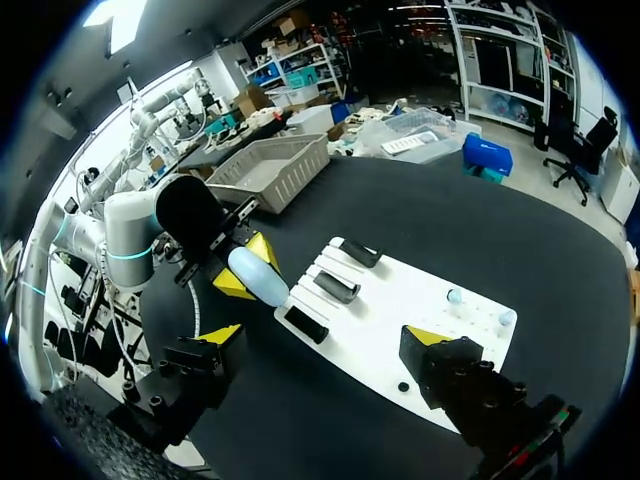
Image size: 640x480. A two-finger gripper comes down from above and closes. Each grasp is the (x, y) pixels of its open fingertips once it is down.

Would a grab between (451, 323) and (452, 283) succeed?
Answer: Yes

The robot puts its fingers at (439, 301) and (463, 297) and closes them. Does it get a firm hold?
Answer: Yes

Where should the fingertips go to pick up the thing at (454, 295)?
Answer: [[438, 302], [465, 303]]

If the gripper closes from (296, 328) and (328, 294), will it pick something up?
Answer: No

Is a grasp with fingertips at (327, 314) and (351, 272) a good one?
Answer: Yes

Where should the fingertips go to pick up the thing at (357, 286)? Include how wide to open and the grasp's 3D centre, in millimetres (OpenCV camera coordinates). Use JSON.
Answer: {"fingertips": [[330, 305], [348, 280]], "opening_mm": 42, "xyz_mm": [20, 54, 270]}

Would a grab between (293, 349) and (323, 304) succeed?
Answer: Yes

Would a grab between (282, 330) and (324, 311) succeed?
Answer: Yes

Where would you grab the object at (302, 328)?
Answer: [[301, 342], [322, 315]]

